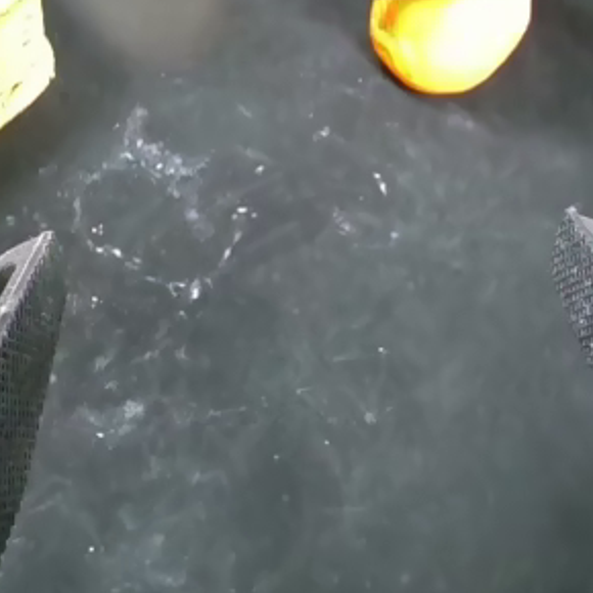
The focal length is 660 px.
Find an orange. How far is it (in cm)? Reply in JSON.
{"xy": [446, 33], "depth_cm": 30.1}
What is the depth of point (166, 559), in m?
0.232
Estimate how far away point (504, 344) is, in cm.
29.2
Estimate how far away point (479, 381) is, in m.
0.283
